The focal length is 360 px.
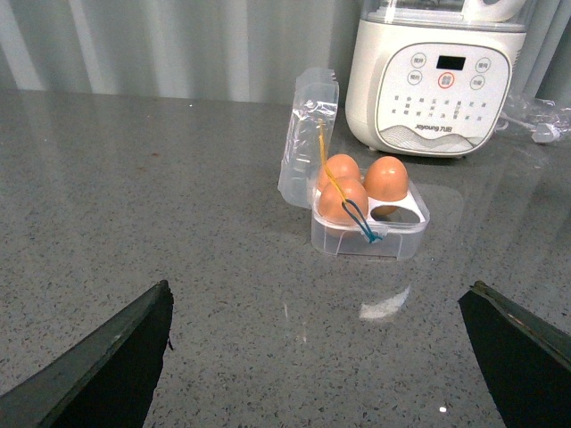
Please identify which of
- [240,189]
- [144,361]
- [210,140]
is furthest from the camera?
[210,140]

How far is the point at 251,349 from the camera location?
22.6 centimetres

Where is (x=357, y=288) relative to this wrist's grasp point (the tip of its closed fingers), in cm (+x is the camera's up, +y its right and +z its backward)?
(-3.2, 4.7, -17.5)

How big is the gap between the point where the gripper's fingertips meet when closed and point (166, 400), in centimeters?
14.4

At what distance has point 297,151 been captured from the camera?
0.280 m

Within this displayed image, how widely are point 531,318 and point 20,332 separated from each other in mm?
278

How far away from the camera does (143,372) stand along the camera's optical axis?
83mm

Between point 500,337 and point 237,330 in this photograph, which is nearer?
point 500,337

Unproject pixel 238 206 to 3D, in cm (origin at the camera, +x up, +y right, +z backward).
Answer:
(1.3, -4.9, -37.4)

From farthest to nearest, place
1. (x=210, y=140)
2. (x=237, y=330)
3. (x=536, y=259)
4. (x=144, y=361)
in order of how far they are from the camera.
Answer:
(x=210, y=140)
(x=536, y=259)
(x=237, y=330)
(x=144, y=361)

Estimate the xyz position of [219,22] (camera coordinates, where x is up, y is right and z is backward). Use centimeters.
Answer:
(36.4, -12.3, -65.5)

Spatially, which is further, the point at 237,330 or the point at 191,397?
the point at 237,330

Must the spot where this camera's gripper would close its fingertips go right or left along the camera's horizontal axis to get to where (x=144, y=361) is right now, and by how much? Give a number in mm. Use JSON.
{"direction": "left", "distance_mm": 42}

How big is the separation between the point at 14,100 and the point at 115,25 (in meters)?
0.241

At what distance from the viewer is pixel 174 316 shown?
0.807 ft

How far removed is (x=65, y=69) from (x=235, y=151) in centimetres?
48.0

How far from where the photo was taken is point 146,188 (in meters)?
0.399

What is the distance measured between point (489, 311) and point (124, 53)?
78.8cm

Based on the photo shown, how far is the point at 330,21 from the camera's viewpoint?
64.3 cm

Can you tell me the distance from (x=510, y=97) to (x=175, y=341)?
0.687 meters

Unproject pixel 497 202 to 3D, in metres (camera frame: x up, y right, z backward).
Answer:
(0.019, 0.246, -0.410)

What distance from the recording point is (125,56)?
0.696 metres

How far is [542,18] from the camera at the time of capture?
0.601 m

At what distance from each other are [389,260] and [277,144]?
29.0 cm

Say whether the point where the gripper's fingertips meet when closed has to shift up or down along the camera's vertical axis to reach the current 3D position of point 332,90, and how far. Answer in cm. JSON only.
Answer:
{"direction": "up", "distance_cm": 11.4}

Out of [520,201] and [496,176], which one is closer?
[520,201]

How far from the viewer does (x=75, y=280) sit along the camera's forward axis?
0.271 m
